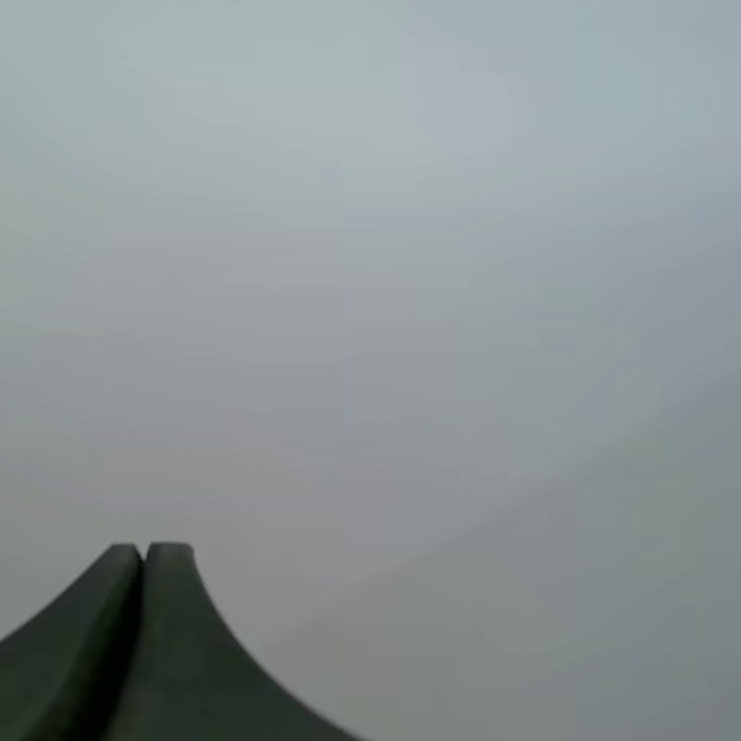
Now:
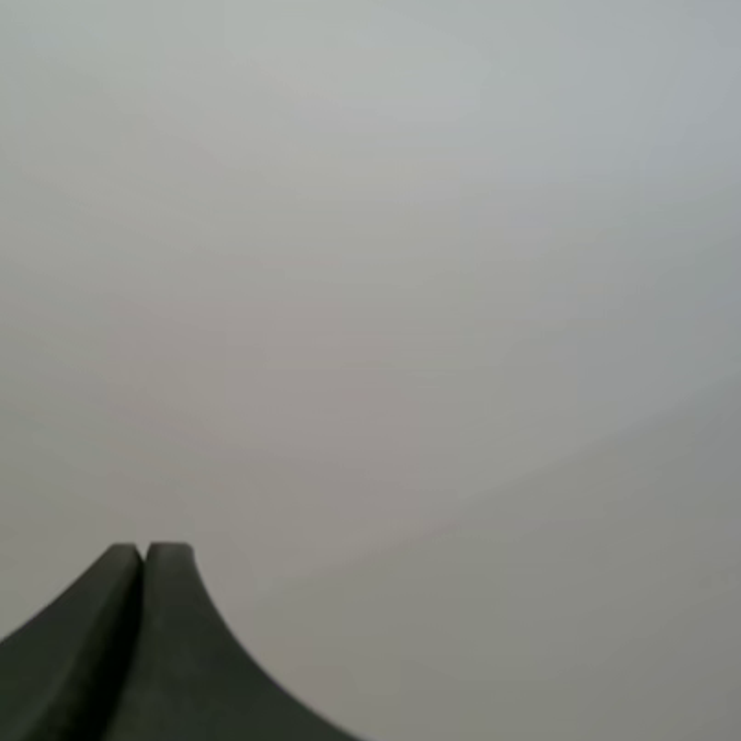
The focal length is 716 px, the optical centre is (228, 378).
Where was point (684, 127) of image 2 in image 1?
[610, 166]
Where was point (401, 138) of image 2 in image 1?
[344, 196]
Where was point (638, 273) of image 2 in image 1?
[582, 306]
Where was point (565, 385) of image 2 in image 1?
[523, 419]
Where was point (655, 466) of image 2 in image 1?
[618, 491]
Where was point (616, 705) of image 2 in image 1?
[606, 732]
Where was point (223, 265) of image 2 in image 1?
[182, 329]
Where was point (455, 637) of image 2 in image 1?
[440, 677]
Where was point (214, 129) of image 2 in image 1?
[163, 200]
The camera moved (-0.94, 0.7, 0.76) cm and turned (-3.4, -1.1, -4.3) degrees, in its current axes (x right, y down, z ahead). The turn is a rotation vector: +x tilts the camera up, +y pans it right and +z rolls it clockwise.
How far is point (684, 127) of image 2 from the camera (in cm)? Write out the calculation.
Same point in image 1: (610, 166)
Lens distortion: small
Without the rotation = (610, 166) rotated by (3.4, 1.1, 4.3) degrees = (652, 147)
Parallax in x = 652 − 684 = -32 px
Pixels from centre = 652 − 228 = 424 px
Depth = (focal length × move right − pixels from centre × move ahead) ÷ parallax = (716 × (-0.94) − 424 × 0.76) ÷ (-32) = (-673.04 − 322.24) ÷ (-32) = -995.28 ÷ (-32) = 31.1 cm
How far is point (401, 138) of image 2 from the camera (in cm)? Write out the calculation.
Same point in image 1: (344, 196)
Lens distortion: small
Without the rotation = (344, 196) rotated by (3.4, 1.1, 4.3) degrees = (375, 159)
Parallax in x = 375 − 401 = -26 px
Pixels from centre = 375 − 228 = 147 px
Depth = (focal length × move right − pixels from centre × move ahead) ÷ parallax = (716 × (-0.94) − 147 × 0.76) ÷ (-26) = (-673.04 − 111.72) ÷ (-26) = -784.76 ÷ (-26) = 30.2 cm
